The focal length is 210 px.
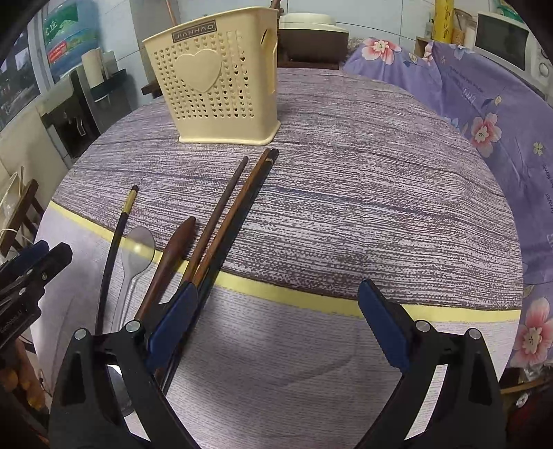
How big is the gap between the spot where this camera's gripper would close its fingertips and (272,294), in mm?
10

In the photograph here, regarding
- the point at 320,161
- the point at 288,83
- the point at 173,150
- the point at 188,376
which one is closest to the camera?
the point at 188,376

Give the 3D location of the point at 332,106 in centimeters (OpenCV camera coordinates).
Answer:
(8.7, -18.0, 28.8)

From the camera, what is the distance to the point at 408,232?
0.148m

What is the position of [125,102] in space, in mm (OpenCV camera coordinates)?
(-723, -575, 703)

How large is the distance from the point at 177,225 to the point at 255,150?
116mm

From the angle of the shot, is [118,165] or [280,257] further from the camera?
[118,165]

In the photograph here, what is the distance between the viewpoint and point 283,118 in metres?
0.267

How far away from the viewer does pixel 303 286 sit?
0.132m

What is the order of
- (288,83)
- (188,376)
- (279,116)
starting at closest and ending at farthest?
1. (188,376)
2. (279,116)
3. (288,83)

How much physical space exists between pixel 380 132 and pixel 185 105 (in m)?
0.247

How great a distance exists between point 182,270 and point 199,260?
15 mm

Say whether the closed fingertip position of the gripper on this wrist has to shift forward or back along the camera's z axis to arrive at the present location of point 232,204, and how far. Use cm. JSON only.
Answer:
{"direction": "forward", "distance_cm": 4.3}

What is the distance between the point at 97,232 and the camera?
17.0cm

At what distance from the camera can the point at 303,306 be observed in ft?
0.406

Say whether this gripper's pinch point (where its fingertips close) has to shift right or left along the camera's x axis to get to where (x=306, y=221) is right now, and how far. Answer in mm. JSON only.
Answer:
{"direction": "right", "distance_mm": 21}

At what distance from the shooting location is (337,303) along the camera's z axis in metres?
0.123

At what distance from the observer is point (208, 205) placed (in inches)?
7.07

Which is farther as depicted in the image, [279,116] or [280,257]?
[279,116]

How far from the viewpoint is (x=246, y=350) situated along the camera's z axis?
0.357 feet

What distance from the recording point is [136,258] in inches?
5.87

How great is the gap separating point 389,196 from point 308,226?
82 millimetres

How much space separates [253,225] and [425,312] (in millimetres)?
143

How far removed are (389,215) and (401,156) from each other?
0.313 feet

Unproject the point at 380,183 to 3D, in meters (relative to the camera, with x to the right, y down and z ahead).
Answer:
(0.098, -0.037, 0.183)

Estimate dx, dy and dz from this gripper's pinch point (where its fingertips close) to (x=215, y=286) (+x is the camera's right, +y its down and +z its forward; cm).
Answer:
(-4.2, 0.7, 0.6)

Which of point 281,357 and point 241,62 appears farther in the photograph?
point 241,62
